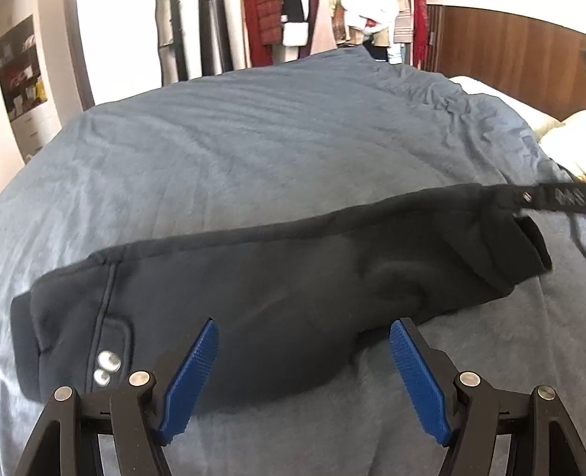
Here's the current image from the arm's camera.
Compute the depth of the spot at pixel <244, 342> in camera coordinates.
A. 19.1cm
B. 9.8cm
A. 19.1cm

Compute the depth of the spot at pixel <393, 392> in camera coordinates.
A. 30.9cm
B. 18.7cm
B. 18.7cm

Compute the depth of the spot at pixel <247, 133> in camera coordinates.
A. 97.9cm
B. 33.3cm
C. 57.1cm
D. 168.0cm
C. 57.1cm

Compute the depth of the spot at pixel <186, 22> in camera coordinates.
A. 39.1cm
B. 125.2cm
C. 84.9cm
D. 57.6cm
B. 125.2cm

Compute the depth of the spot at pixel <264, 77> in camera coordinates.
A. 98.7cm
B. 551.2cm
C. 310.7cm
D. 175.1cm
A. 98.7cm

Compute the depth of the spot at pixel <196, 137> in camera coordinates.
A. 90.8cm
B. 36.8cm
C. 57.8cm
C. 57.8cm

